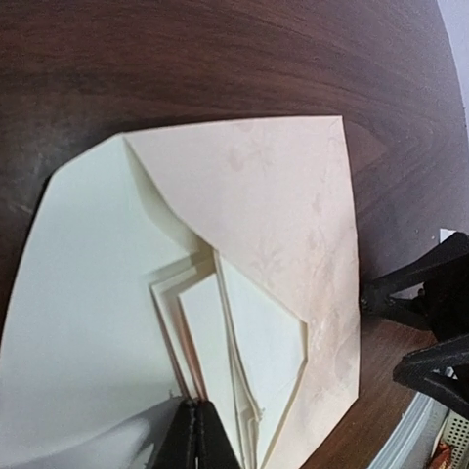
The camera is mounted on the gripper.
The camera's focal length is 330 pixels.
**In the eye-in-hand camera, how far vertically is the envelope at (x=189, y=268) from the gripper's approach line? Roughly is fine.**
4 cm up

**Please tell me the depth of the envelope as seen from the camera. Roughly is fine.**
~9 cm

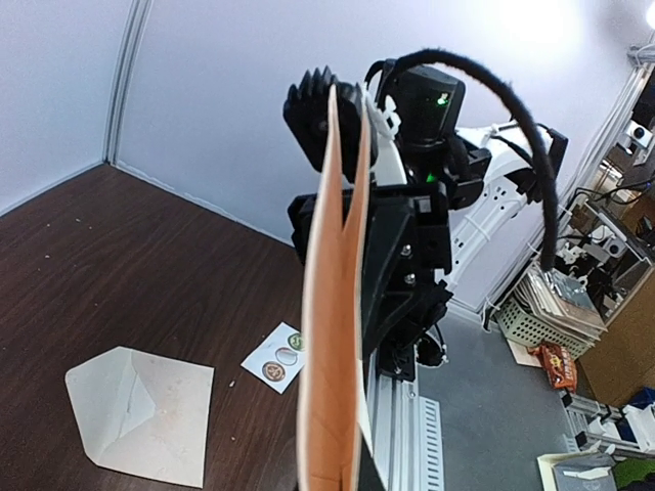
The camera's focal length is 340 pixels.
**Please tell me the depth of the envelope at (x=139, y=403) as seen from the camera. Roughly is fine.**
~32 cm

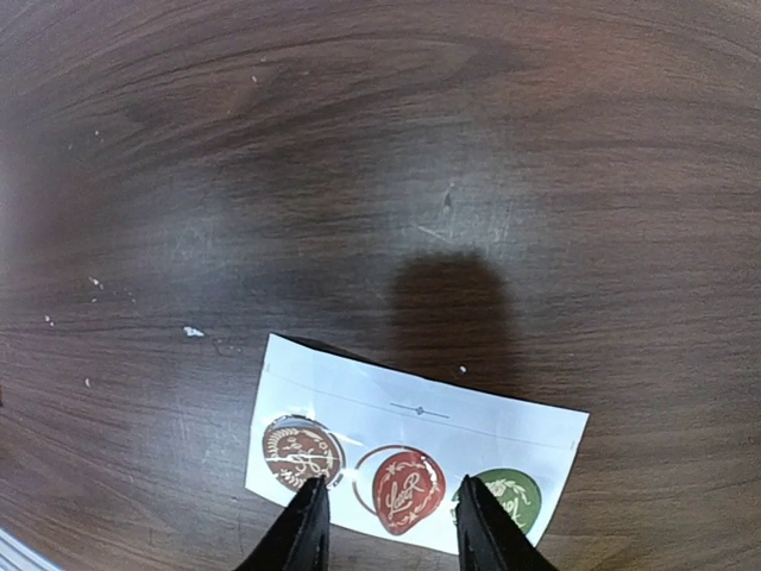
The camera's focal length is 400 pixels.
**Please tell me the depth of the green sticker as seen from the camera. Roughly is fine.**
~12 cm

